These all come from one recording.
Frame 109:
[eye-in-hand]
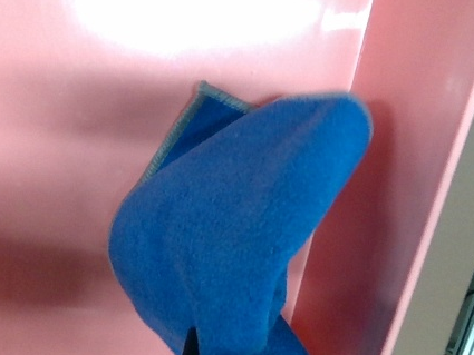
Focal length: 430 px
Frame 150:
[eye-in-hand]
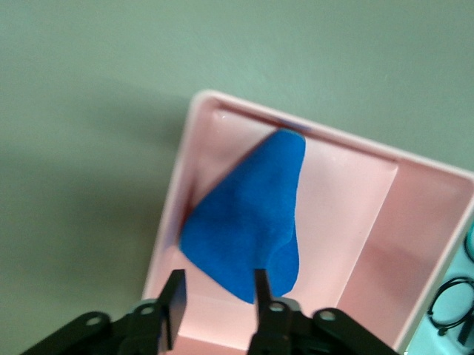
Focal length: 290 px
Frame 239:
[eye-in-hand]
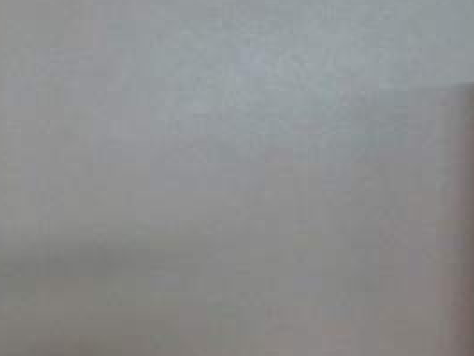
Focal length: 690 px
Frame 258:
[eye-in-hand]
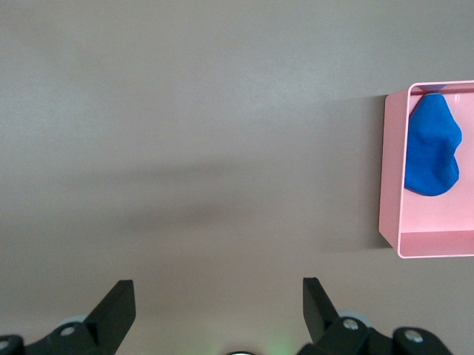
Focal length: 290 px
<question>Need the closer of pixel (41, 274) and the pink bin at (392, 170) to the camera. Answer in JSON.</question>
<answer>{"answer": "pink bin at (392, 170)"}</answer>
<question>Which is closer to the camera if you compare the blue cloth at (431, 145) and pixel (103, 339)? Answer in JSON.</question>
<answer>{"answer": "pixel (103, 339)"}</answer>
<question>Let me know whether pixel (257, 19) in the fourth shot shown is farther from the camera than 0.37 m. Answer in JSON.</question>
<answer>{"answer": true}</answer>
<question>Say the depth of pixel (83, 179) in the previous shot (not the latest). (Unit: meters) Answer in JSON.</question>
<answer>{"answer_m": 0.602}</answer>
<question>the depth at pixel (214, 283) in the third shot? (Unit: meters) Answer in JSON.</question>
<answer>{"answer_m": 0.618}</answer>
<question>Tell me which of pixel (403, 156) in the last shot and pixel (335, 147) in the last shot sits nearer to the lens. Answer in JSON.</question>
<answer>{"answer": "pixel (403, 156) in the last shot"}</answer>
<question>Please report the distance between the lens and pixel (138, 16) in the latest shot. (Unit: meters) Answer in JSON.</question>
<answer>{"answer_m": 0.562}</answer>
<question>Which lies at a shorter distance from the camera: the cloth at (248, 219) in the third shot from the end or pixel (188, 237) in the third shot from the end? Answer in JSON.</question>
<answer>{"answer": "cloth at (248, 219) in the third shot from the end"}</answer>
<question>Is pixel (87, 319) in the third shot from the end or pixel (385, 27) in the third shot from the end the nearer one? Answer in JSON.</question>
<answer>{"answer": "pixel (87, 319) in the third shot from the end"}</answer>
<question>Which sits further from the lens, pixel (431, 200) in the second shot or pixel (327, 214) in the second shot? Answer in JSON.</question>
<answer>{"answer": "pixel (327, 214) in the second shot"}</answer>
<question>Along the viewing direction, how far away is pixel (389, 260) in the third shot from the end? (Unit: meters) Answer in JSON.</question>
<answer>{"answer_m": 0.309}</answer>
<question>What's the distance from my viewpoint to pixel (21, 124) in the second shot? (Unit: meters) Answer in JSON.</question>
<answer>{"answer_m": 0.309}</answer>
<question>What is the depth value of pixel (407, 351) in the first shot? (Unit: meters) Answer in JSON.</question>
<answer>{"answer_m": 0.313}</answer>
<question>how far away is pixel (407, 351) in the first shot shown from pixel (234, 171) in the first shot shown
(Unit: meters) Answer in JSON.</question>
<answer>{"answer_m": 0.234}</answer>
